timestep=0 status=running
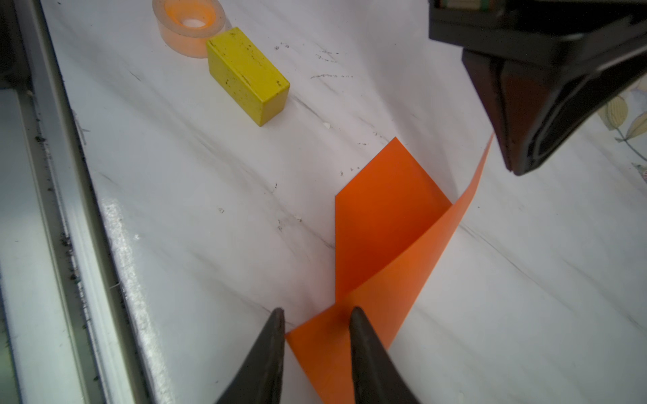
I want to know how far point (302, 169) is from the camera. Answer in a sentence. Point (302, 169) is at a depth of 19 cm.
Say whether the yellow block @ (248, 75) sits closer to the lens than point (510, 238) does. yes
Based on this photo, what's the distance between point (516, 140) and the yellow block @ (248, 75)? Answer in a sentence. Between point (516, 140) and the yellow block @ (248, 75), the distance is 16 cm.
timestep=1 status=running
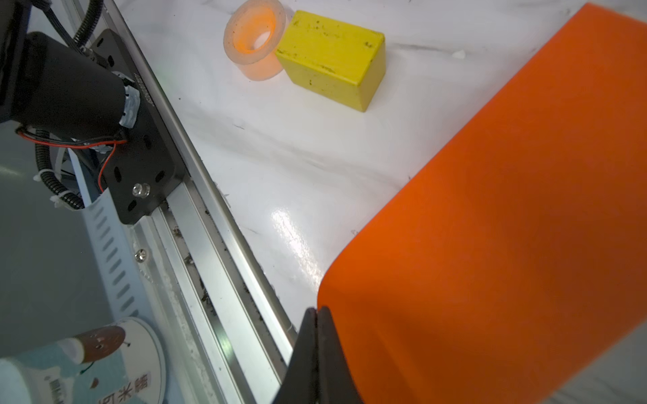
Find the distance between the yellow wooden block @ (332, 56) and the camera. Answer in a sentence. The distance between the lens and the yellow wooden block @ (332, 56) is 12 cm.
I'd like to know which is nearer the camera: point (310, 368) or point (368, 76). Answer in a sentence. Comparing point (310, 368) and point (368, 76), the smaller distance from the camera belongs to point (310, 368).
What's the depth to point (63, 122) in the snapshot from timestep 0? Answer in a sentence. Point (63, 122) in the snapshot from timestep 0 appears at a camera distance of 14 cm.
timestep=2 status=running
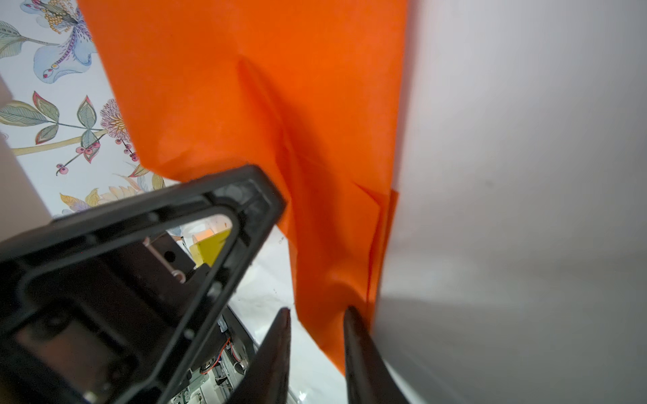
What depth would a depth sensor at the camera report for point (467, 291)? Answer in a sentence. From the lens, point (467, 291) is about 5 cm away.
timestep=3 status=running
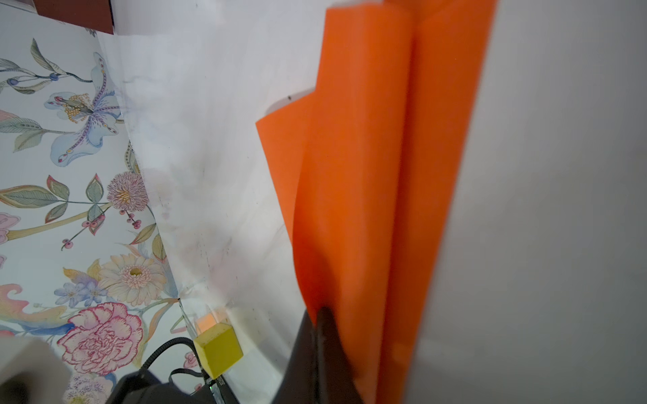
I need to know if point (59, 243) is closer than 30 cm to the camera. no
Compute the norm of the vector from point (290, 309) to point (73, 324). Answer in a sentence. Measured point to point, point (290, 309) and point (73, 324) are 64 cm apart.
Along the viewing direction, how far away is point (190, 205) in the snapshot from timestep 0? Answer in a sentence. Point (190, 205) in the snapshot from timestep 0 lies at roughly 15 cm from the camera.
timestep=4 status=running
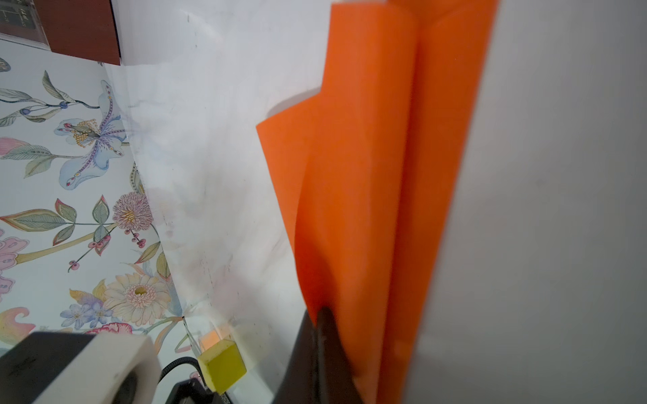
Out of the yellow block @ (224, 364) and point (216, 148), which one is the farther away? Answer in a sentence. Of the yellow block @ (224, 364) and point (216, 148), the one sitting further away is the yellow block @ (224, 364).
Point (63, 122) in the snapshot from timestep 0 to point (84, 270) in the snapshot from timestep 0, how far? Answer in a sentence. A string stretched from point (63, 122) in the snapshot from timestep 0 to point (84, 270) in the snapshot from timestep 0 would measure 9 cm.
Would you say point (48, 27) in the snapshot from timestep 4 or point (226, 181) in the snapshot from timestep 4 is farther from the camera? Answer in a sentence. Between point (226, 181) in the snapshot from timestep 4 and point (48, 27) in the snapshot from timestep 4, the one that lies farther from the camera is point (48, 27) in the snapshot from timestep 4.
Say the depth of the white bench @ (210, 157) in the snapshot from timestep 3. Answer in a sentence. In camera coordinates, the white bench @ (210, 157) in the snapshot from timestep 3 has a depth of 15 cm.
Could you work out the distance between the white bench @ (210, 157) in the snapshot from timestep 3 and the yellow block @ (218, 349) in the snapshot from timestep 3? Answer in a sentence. Taking depth into account, the white bench @ (210, 157) in the snapshot from timestep 3 and the yellow block @ (218, 349) in the snapshot from timestep 3 are 17 cm apart.
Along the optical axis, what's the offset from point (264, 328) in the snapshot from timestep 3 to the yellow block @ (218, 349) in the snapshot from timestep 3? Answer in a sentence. The additional distance from the camera to the yellow block @ (218, 349) in the snapshot from timestep 3, beyond point (264, 328) in the snapshot from timestep 3, is 6 cm.
